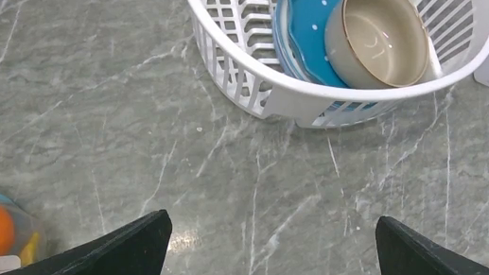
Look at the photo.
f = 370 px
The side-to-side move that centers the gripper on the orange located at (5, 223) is 282 millimetres to the left.
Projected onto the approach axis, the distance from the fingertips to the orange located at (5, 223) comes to 116 millimetres.
